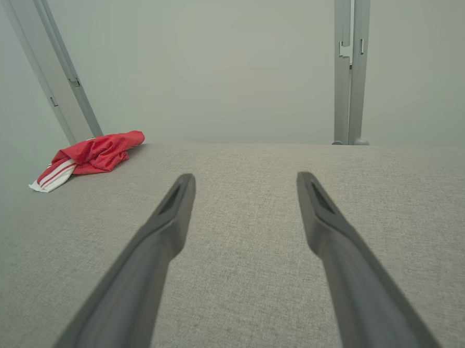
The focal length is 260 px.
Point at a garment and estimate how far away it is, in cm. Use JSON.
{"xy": [93, 156], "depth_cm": 47.8}
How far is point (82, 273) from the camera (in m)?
0.262
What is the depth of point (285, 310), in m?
0.196
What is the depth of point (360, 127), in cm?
64.4
